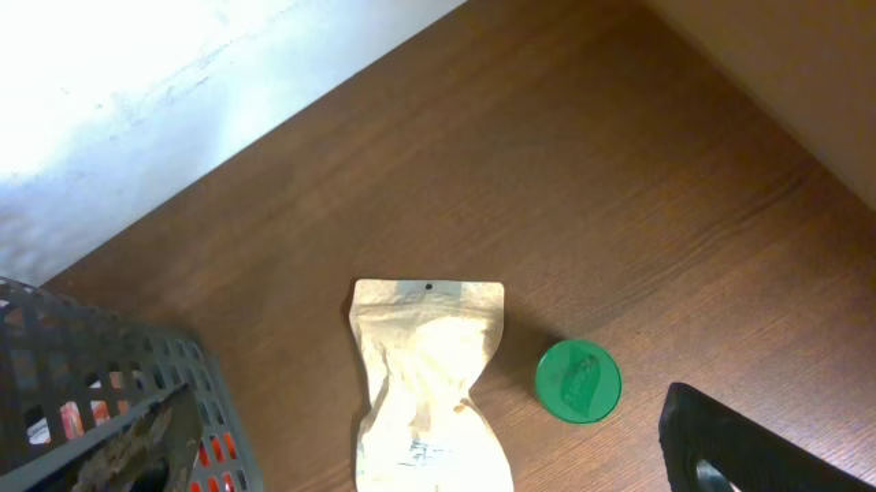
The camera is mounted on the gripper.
After mirroring the image left-to-right, would the green-lidded jar sit to the left or right of the beige paper pouch? -> left
If the robot's rightward approach in the camera view was meant to end in line with the green-lidded jar, which error did it make, stopped short or overshot? -> stopped short
